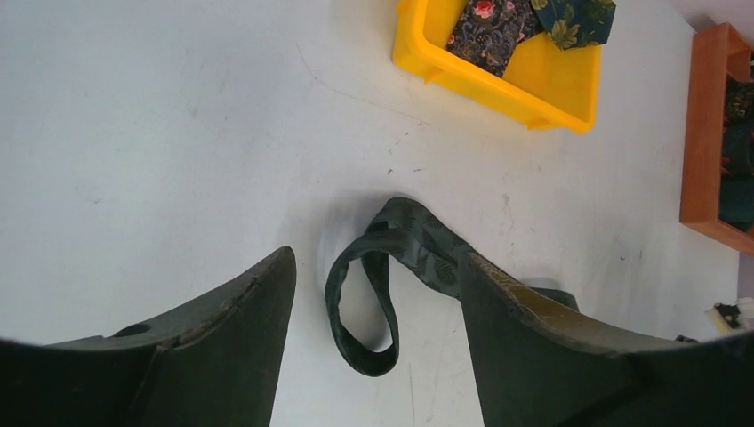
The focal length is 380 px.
Suppose the planner flips the frame vertically. Which side, left or right, holds the yellow bin near (x=545, y=89)? Right
Which side of the photo is the yellow bin near (x=545, y=89) not on, right or left? Left
